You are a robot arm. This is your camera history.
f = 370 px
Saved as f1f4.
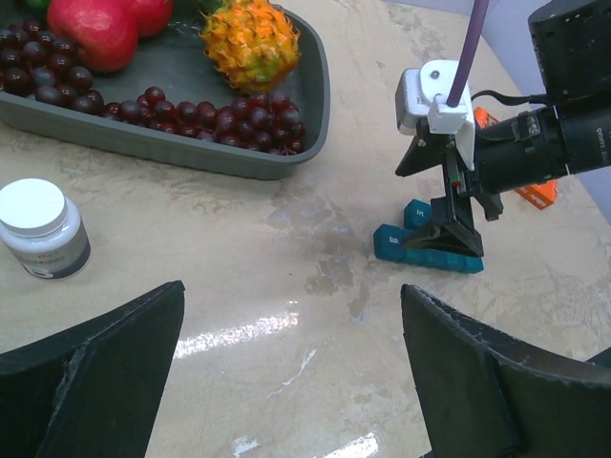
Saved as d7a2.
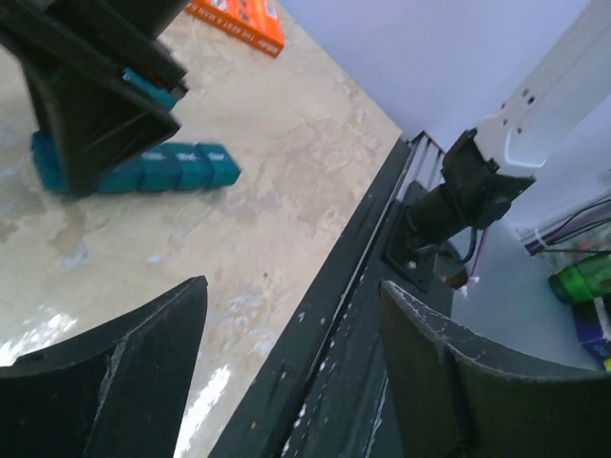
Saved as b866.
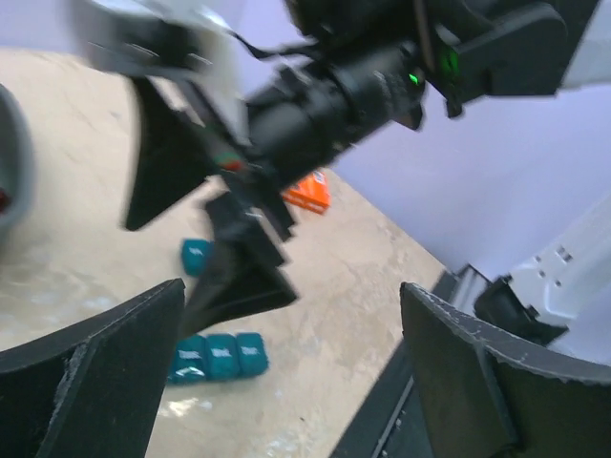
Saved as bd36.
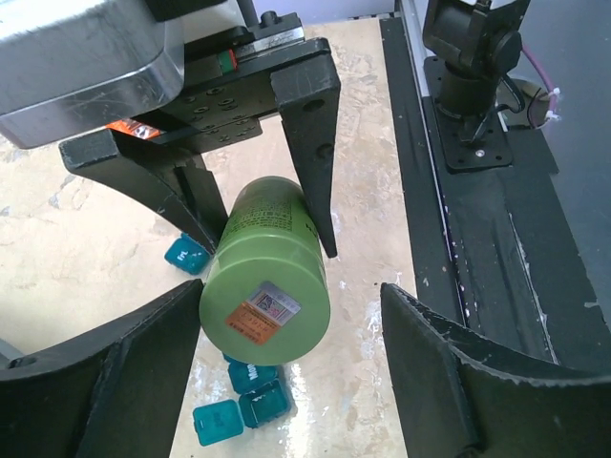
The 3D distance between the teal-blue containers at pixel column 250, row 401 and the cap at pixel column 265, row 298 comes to 0.22 m.
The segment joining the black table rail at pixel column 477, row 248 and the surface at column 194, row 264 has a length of 0.29 m.
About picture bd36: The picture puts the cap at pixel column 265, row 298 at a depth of 0.14 m.
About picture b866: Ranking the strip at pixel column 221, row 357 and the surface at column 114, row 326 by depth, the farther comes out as the strip at pixel column 221, row 357.
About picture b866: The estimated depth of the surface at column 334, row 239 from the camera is 0.59 m.
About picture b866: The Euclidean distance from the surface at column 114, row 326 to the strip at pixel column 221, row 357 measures 0.25 m.
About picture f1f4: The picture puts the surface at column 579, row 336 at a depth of 0.50 m.
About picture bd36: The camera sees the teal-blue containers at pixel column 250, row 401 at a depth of 0.31 m.
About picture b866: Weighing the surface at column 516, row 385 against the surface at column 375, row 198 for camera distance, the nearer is the surface at column 516, row 385.
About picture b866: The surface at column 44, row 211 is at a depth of 0.38 m.
